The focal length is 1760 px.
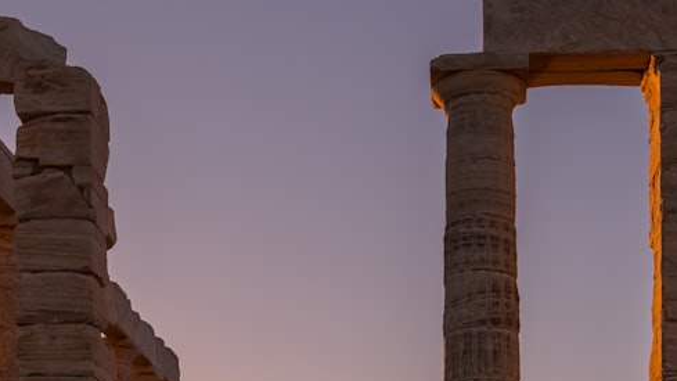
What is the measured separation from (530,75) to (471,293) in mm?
3741

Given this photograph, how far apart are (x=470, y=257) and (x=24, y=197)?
21.5 ft

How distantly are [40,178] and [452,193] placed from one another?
20.0ft

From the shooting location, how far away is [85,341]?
24.7 m

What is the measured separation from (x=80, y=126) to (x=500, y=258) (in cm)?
644

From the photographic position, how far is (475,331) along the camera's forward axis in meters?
25.7

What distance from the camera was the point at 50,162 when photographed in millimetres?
25260

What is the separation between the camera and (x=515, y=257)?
2649cm

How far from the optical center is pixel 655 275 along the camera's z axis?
2604 cm

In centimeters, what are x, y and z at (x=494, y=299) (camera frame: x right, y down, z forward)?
(230, 161, 2586)

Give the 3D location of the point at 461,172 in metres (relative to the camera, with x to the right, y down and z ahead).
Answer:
(1.85, -0.27, 26.37)

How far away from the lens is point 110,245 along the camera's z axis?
1379 inches

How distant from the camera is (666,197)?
83.5ft

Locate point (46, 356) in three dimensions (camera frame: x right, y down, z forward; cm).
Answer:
(-411, 234, 2474)

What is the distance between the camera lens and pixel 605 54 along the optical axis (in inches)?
1030

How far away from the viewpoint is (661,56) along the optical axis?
25.9 metres

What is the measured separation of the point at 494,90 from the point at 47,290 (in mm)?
7271

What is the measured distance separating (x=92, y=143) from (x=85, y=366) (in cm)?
321
